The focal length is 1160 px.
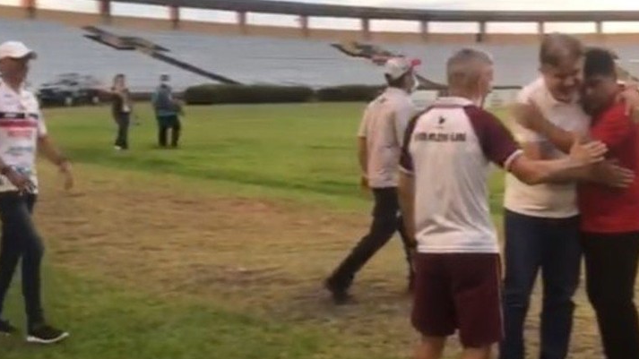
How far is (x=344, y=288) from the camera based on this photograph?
28.6 feet

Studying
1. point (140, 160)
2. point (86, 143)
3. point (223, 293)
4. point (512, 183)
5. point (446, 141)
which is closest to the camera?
point (446, 141)

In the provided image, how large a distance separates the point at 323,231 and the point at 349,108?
33.7 metres

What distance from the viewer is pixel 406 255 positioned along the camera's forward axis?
9614mm

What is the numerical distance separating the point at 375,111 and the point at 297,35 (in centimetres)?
6957

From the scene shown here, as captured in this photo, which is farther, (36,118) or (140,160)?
(140,160)

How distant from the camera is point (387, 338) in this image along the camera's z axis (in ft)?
24.4

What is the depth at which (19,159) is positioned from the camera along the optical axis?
289 inches

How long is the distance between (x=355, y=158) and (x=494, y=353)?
15.5 meters

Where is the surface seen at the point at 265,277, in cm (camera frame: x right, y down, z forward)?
(-45, 82, 972)

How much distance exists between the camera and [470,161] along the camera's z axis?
5.05 m

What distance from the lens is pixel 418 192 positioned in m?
5.18

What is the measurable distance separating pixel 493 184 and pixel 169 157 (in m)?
7.48

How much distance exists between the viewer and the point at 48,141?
26.3 feet

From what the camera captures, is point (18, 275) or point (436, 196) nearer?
point (436, 196)

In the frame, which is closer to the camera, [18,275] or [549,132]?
[549,132]

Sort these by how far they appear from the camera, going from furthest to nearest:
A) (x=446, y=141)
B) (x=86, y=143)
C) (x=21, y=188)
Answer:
(x=86, y=143) → (x=21, y=188) → (x=446, y=141)

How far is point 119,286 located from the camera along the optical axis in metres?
9.37

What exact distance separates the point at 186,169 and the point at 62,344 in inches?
513

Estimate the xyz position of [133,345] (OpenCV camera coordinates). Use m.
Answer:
(-1.16, 1.04, 7.33)

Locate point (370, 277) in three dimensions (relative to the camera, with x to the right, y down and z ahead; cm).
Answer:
(43, 82, 973)

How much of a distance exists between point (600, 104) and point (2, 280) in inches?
160

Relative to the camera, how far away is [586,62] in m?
5.72
